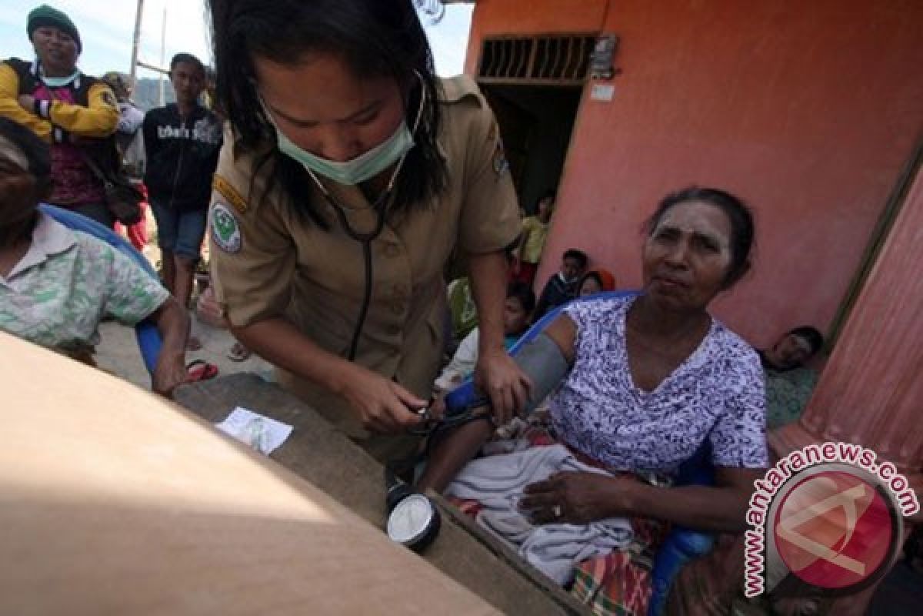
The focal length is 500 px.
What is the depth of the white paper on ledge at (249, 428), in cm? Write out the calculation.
Edges: (222, 419), (284, 442)
Actual size ≈ 14.0 cm
Apparent size = √((284 - 222)² + (442 - 419)²) = 66 px
Depth = focal length · actual size / apparent size = 500 · 14.0 / 66 = 106.1 cm
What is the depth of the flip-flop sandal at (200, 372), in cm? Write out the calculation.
Edges: (186, 370), (219, 370)
Actual size ≈ 12.6 cm
Apparent size = 219 - 186 = 33 px
Depth = focal length · actual size / apparent size = 500 · 12.6 / 33 = 190.9 cm
